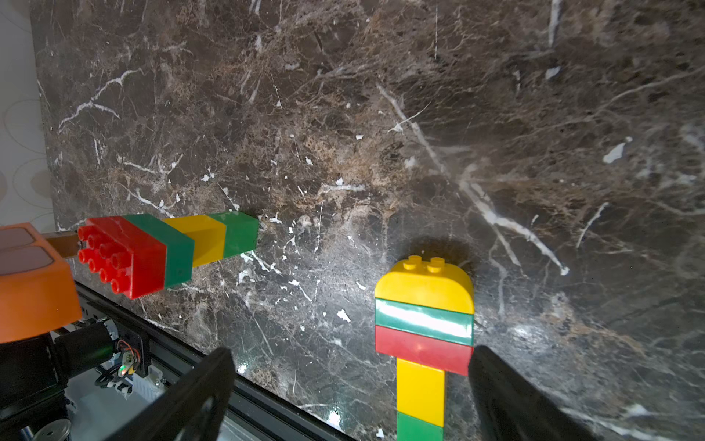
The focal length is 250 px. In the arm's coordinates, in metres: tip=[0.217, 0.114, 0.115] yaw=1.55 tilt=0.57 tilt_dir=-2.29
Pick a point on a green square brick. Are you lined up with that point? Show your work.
Green square brick: at (177, 242)
Where the gripper would land: (404, 289)
Offset right in the image ~ -0.152 m
Offset up in the image ~ 0.025 m
Image right, in the arm's axes = (cos(yaw), sin(yaw)) = (cos(1.55), sin(1.55)) = (0.021, 1.000)
Image up, in the arm's axes = (-sin(yaw), cos(yaw)) = (-1.000, 0.021)
Move = offset right * image right + offset up * image up = -0.152 * (0.021, 1.000) + 0.025 * (-1.000, 0.021) = (-0.028, -0.151) m
Goal = tip + move = (0.217, 0.114) + (-0.028, -0.151) = (0.189, -0.037) m
Length of the move = sqrt((-0.028)**2 + (-0.151)**2) = 0.154 m
Lined up (within 0.02 m)? 0.154 >= 0.02, so no
